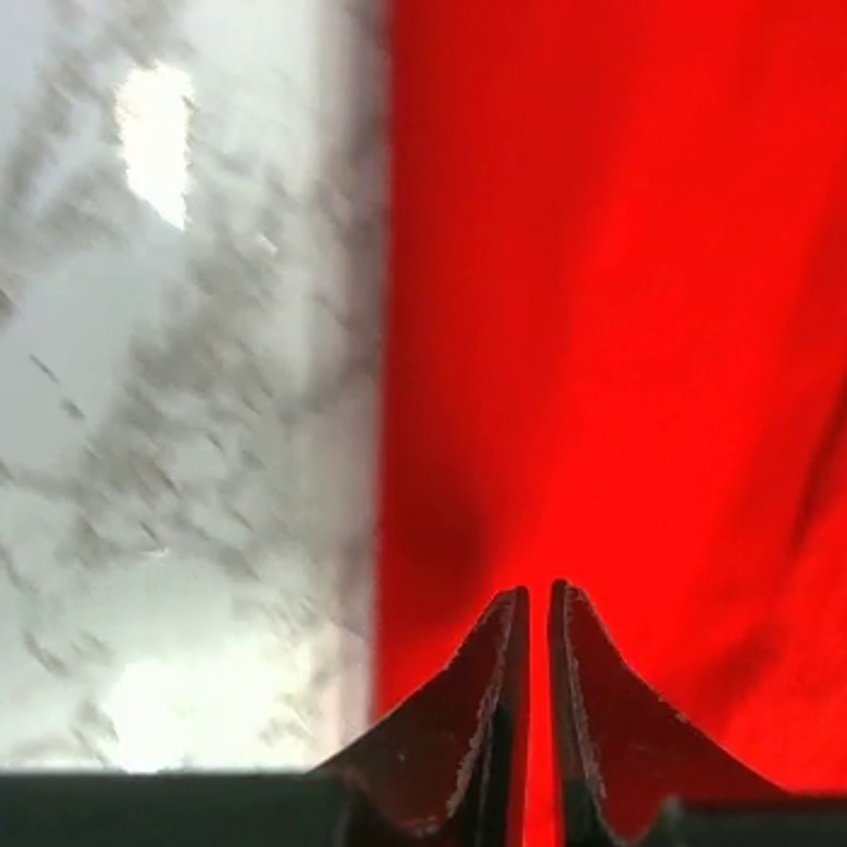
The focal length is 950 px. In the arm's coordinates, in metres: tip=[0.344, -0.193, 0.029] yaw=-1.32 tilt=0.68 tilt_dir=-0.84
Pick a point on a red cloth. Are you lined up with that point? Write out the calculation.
Red cloth: at (782, 199)
Spot straight below the gripper: (470, 552)
Gap right in the picture ≈ 0.068 m
Gap up in the picture ≈ 0.049 m
Picture right, in the arm's axes = (cos(yaw), sin(yaw)) = (cos(-1.32), sin(-1.32)) = (0.248, -0.969)
Picture up, in the arm's axes = (-sin(yaw), cos(yaw)) = (0.969, 0.248)
Move = gap right × picture right + gap up × picture up = 0.068 × (0.248, -0.969) + 0.049 × (0.969, 0.248) = (0.064, -0.054) m
Goal = tip + move = (0.344, -0.193) + (0.064, -0.054) = (0.408, -0.247) m
Distance to move = √(0.064² + (-0.054)²) = 0.084 m
Lined up (within 0.02 m)? 0.084 ≥ 0.02, so no
